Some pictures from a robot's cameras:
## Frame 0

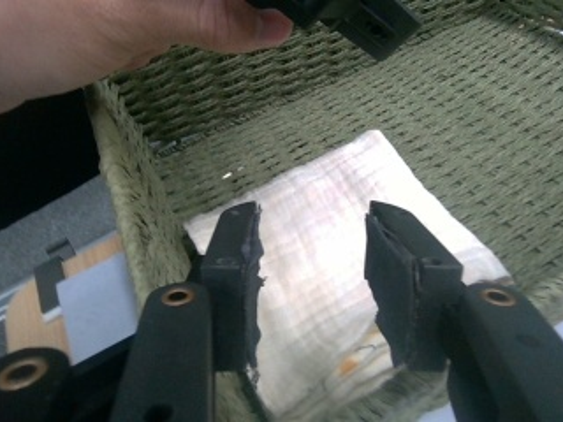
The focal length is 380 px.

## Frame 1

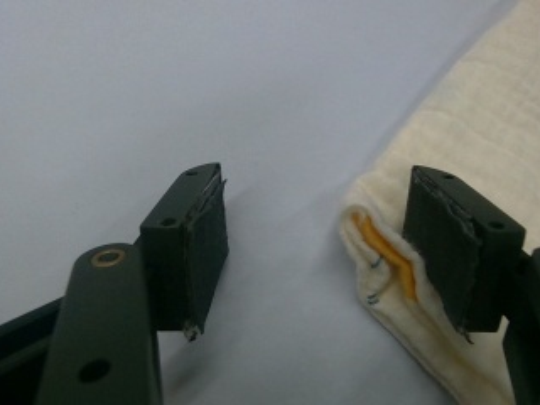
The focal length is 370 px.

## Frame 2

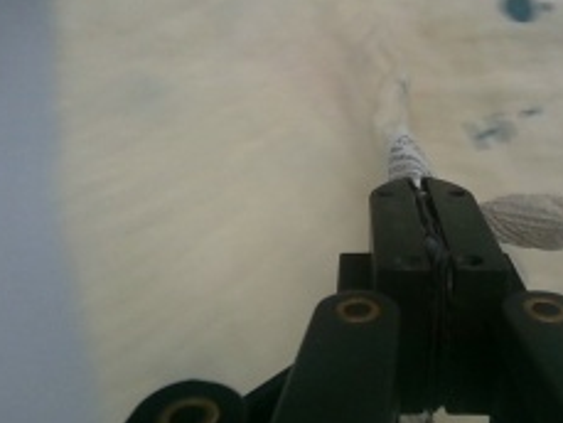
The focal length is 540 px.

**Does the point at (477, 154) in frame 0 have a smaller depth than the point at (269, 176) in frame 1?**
no

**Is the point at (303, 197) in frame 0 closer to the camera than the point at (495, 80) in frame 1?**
no

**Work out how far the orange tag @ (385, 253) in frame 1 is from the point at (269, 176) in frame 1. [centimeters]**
4.7 centimeters

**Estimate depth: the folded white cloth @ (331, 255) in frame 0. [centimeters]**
22.2 centimeters

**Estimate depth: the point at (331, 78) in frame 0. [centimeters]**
34.8 centimeters

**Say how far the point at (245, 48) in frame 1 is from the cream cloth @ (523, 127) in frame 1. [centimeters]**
11.3 centimeters

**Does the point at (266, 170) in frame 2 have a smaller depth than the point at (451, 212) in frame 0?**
yes

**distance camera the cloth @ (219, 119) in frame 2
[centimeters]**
17.7 centimeters

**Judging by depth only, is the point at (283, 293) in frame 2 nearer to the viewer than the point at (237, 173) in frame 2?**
yes

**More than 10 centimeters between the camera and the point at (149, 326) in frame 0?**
no

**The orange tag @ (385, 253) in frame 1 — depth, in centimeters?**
9.0 centimeters

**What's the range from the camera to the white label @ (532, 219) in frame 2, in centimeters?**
13.3 centimeters

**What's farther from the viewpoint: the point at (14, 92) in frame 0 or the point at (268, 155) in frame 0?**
the point at (268, 155) in frame 0

